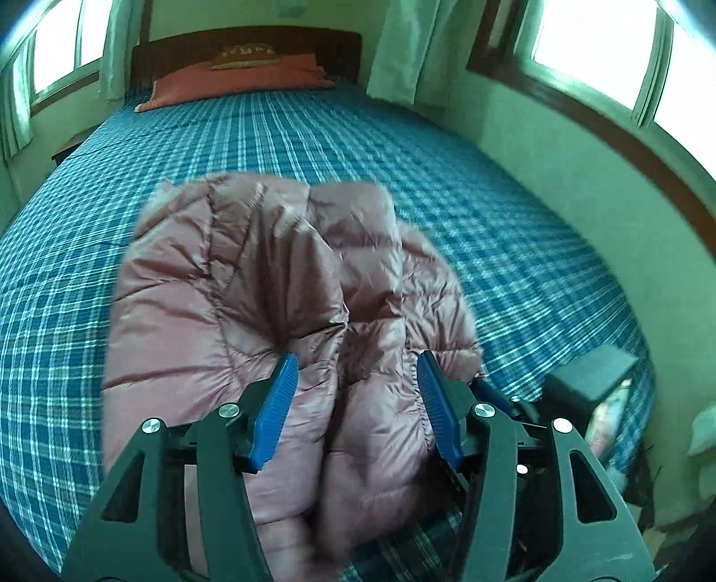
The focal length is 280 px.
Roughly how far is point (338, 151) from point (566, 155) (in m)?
0.631

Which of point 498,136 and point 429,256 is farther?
point 498,136

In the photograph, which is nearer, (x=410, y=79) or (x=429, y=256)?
(x=429, y=256)

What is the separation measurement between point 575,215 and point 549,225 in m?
0.159

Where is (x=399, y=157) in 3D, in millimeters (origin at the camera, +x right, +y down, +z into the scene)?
(91, -300, 568)

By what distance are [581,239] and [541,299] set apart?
38.2 centimetres

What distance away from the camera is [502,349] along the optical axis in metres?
0.287

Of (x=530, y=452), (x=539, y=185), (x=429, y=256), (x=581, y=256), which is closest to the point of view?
(x=530, y=452)

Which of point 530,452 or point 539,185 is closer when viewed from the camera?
point 530,452

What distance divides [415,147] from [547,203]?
16.76 inches

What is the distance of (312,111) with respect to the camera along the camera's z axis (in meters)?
0.733

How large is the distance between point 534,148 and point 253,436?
3.004 feet

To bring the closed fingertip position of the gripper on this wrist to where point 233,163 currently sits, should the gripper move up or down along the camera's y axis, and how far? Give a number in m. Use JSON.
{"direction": "up", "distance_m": 0.270}

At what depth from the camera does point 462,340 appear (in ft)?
0.788

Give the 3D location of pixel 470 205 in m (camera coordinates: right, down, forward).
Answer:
(0.217, -0.166, 0.488)

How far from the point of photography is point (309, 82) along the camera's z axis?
3.356ft

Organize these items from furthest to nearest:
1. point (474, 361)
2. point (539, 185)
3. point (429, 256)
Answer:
point (539, 185) → point (429, 256) → point (474, 361)

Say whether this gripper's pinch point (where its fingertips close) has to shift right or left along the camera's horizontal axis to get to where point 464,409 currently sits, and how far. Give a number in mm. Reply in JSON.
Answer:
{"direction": "right", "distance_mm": 32}

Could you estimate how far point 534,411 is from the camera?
0.131 m

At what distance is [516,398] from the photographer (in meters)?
0.248

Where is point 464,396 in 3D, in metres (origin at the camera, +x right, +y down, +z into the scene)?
(0.034, 0.034, 0.080)

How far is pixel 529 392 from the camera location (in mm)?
254

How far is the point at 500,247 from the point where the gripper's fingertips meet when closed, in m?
0.389

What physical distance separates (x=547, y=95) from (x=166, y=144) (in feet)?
3.452

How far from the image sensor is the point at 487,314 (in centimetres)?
31.7

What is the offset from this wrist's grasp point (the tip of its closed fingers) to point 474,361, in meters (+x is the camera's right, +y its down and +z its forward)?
(0.105, 0.030, 0.099)

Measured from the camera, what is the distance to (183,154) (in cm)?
44.7
